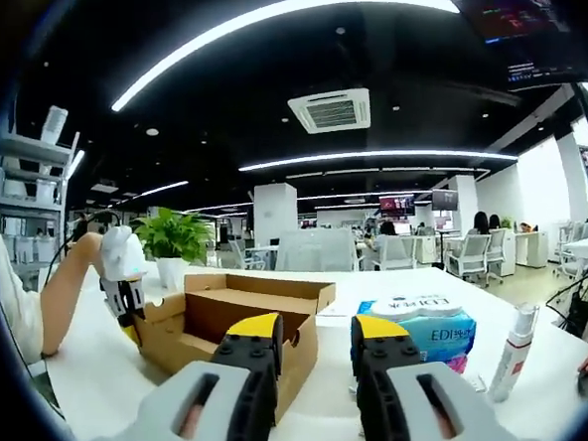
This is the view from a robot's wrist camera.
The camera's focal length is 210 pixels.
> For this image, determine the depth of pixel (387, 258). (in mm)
2412 mm, roughly.
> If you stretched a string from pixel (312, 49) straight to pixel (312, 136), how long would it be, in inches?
Estimated: 68.2 in.
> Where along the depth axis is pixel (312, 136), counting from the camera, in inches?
It's about 126.6 in away.
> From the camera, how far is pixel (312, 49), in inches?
About 59.6 in from the camera.
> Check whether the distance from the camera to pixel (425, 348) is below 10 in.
yes
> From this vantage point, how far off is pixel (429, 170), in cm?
Roughly 425.1 cm from the viewpoint.
